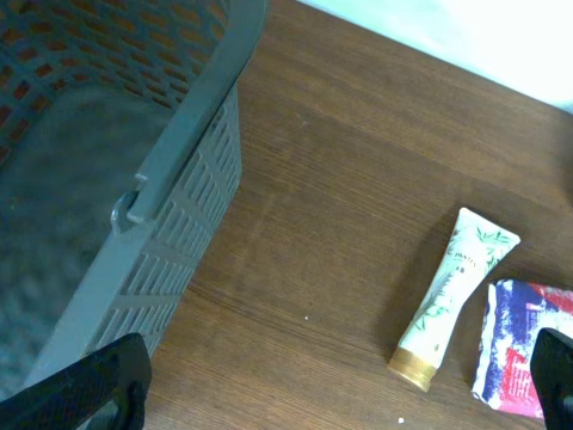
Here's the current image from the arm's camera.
(1) How much distance separates the camera from the grey basket at pixel (92, 155)?
Solution: 16.7 in
(2) Sideways distance, fingertips to the grey basket at pixel (92, 155)?
Solution: 10.9 in to the left
